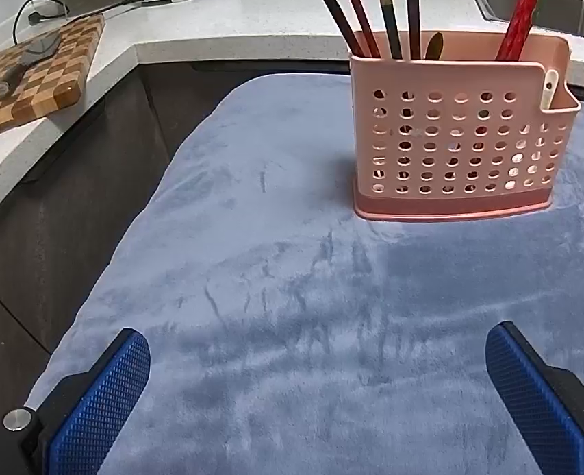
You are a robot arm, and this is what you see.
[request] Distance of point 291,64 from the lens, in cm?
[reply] Roughly 58.2 centimetres.
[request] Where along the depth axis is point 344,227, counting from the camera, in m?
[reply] About 0.349 metres.
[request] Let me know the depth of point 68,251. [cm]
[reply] About 56.3 centimetres.
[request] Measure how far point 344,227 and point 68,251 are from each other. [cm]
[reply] It's about 43.3 centimetres.
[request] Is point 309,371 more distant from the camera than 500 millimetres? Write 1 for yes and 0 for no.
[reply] 0
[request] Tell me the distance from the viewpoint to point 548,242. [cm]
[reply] The camera is 30.6 centimetres from point 548,242.
